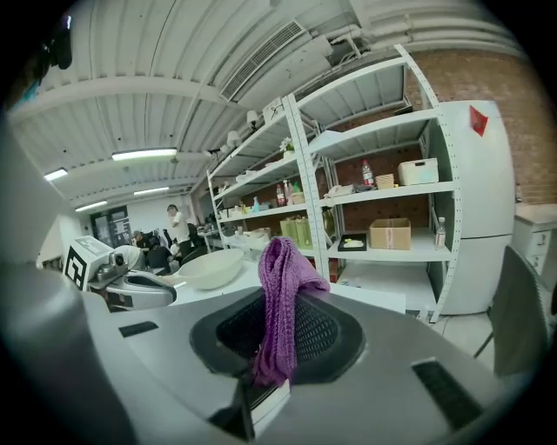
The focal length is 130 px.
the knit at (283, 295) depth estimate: 87mm
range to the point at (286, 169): 1357mm
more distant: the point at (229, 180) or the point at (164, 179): The point at (164, 179)
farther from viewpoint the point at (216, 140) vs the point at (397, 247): The point at (216, 140)
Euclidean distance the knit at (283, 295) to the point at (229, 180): 2795mm
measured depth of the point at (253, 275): 539mm
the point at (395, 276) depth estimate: 974mm
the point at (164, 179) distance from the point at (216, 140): 2759mm
